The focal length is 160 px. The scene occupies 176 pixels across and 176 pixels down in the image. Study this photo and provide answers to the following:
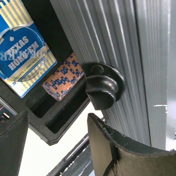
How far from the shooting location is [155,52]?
87mm

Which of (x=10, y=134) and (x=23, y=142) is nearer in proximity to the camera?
(x=10, y=134)

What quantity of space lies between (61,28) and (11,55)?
3.10 inches

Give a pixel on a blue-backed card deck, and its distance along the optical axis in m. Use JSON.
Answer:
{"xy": [7, 47], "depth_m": 0.148}

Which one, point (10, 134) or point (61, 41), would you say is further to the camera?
point (61, 41)

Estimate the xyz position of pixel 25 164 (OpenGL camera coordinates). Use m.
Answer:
(-0.122, -0.149, -0.293)

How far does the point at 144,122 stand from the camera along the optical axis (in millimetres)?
136

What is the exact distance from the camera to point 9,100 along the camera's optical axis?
17.6 cm

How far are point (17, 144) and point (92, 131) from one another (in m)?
0.055

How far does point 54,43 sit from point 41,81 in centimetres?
5.3

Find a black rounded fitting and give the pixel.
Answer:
[102,86]

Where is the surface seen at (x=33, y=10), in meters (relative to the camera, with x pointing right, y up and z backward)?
(-0.061, 0.087, -0.168)

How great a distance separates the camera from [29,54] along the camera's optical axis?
167mm

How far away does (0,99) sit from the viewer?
0.547ft

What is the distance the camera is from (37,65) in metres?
0.178

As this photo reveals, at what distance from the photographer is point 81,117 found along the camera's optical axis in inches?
15.30

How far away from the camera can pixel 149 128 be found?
0.142 m

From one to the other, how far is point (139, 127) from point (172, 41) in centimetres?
8.5

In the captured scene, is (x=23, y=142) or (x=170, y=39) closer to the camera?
(x=170, y=39)
